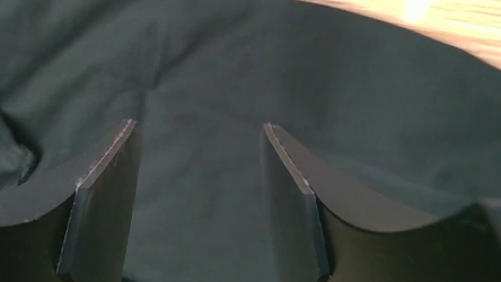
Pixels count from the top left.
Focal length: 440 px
- L/R offset to the black cloth seen at column 75, row 46 from the tips? Give it in m. Use a full sentence.
- The side offset from the fingertips to the black cloth seen at column 75, row 46 works out to 0.101 metres left.
- What distance along the pointing axis separates the jaws from the black cloth seen at column 75, row 46? Give it in m. Use a full sentence.
- The approach depth from the fingertips to the black cloth seen at column 75, row 46 is about 0.159 metres.
